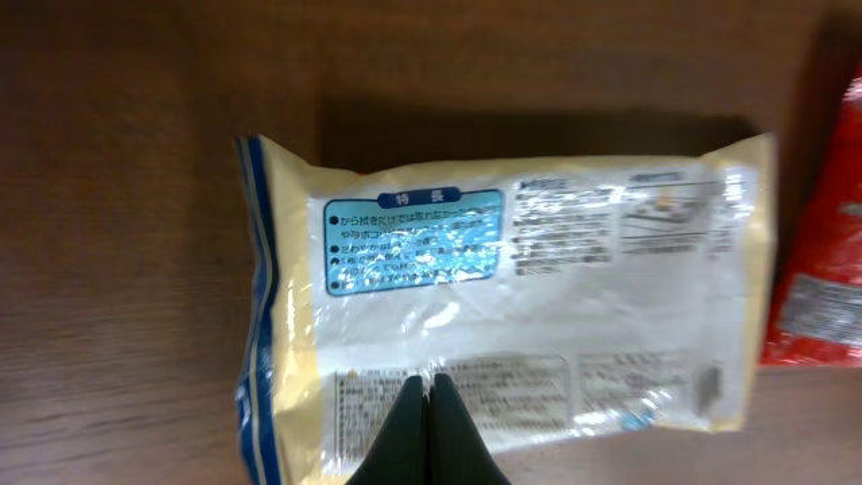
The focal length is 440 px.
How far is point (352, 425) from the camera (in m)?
0.156
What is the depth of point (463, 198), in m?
0.142
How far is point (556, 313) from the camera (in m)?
0.160
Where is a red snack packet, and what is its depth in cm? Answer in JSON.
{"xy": [815, 317], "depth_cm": 21.4}
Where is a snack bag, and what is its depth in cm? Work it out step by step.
Position in the image: (555, 278)
Edges: (505, 159), (505, 449)
Span in the image = 449 - 159 = 290 px
Actual span ≈ 10.4 cm
Depth = focal length * actual span / span in the image = 440 * 10.4 / 290 = 15.8 cm
